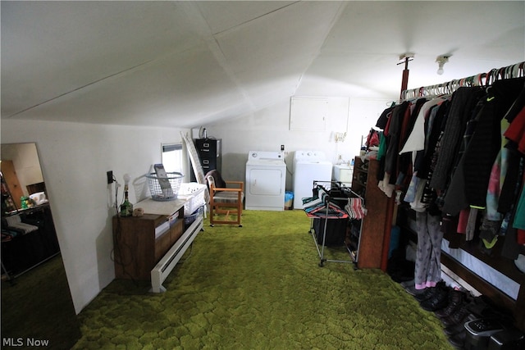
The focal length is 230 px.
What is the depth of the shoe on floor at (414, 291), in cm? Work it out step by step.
Endpoints: (404, 287), (423, 293)
Actual span ≈ 18.1 cm
Span in the image = √((423 − 404)² + (293 − 287)²) = 20 px
Depth = focal length × actual span ÷ span in the image = 230 × 18.1 ÷ 20 = 208.2 cm
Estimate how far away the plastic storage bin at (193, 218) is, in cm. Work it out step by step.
Endpoints: (184, 224), (204, 209)
Actual span ≈ 31.7 cm
Span in the image = √((204 − 184)² + (224 − 209)²) = 25 px
Depth = focal length × actual span ÷ span in the image = 230 × 31.7 ÷ 25 = 291.6 cm
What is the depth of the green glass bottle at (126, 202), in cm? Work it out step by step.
Endpoints: (127, 184), (125, 216)
Actual span ≈ 29.2 cm
Span in the image = √((127 − 125)² + (216 − 184)²) = 32 px
Depth = focal length × actual span ÷ span in the image = 230 × 29.2 ÷ 32 = 209.9 cm
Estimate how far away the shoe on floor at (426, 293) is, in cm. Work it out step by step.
Endpoints: (414, 296), (436, 291)
Actual span ≈ 19.6 cm
Span in the image = √((436 − 414)² + (296 − 291)²) = 23 px
Depth = focal length × actual span ÷ span in the image = 230 × 19.6 ÷ 23 = 196.0 cm
